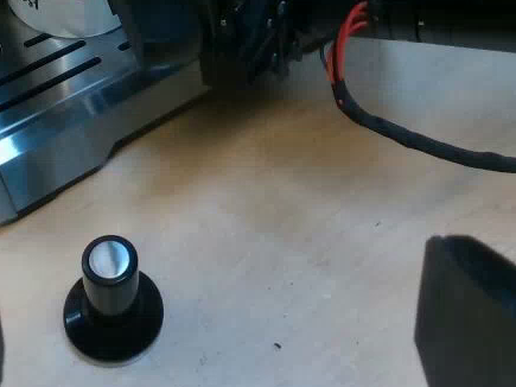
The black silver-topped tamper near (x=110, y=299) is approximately five centimetres in width.
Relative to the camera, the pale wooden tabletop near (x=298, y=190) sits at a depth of forty-two centimetres.
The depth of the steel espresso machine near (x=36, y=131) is thirty-six centimetres.
